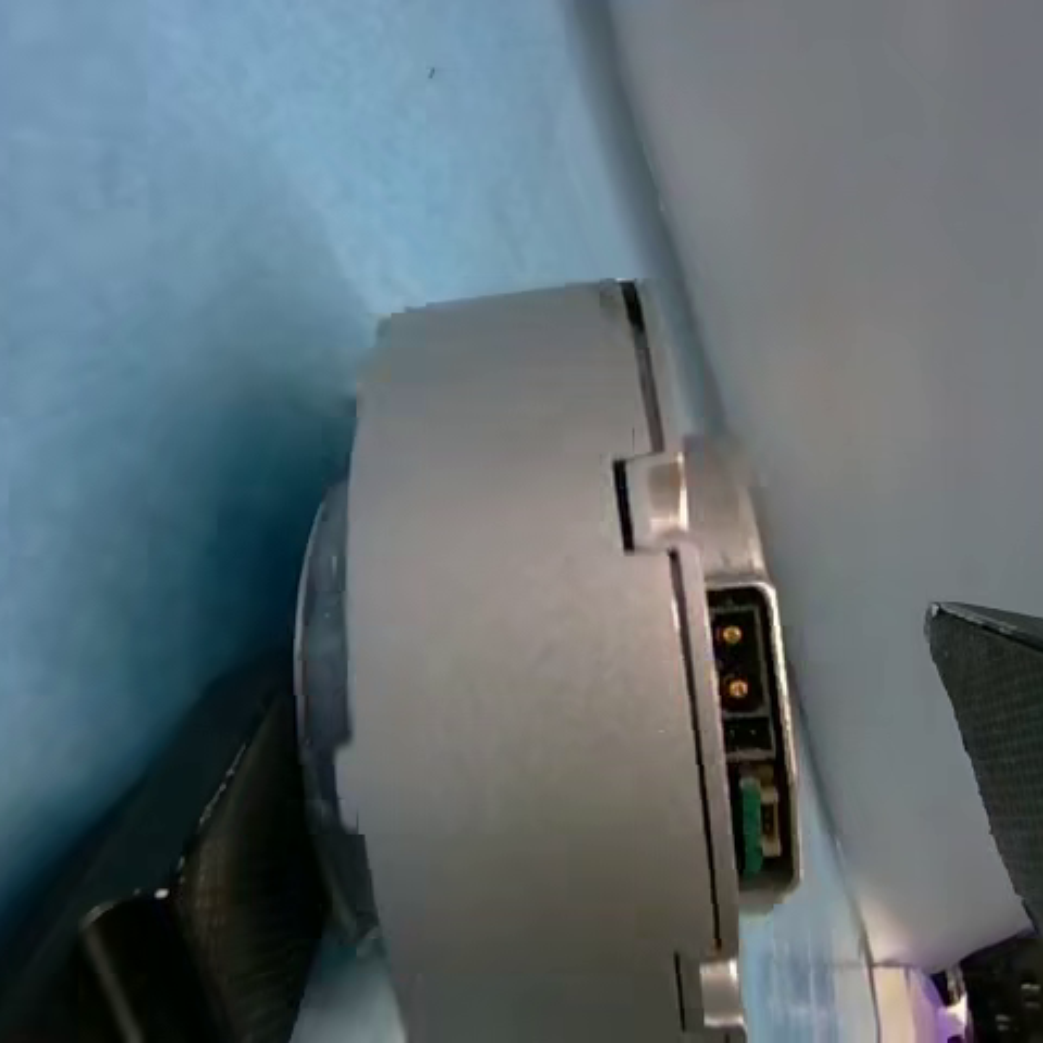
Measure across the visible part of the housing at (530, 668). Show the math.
True size ≈ 4.9 cm
Endpoints: (297, 683), (785, 653)
Apparent size = √((785 − 297)² + (683 − 653)²) = 489 px
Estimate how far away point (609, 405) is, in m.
0.08
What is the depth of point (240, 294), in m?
0.12
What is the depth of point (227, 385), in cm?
11.4
